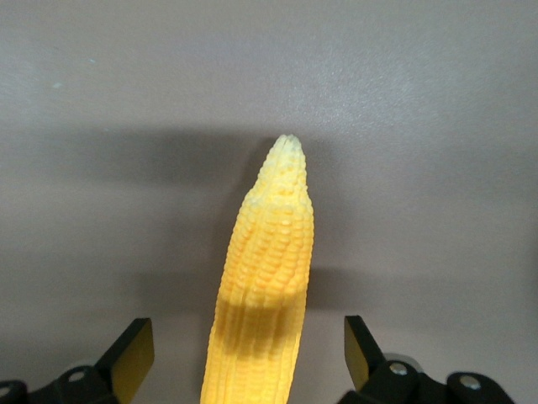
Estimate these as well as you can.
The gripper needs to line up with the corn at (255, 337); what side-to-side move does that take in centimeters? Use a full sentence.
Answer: For the fingers to line up with the corn, the hand should shift 0.4 cm right.
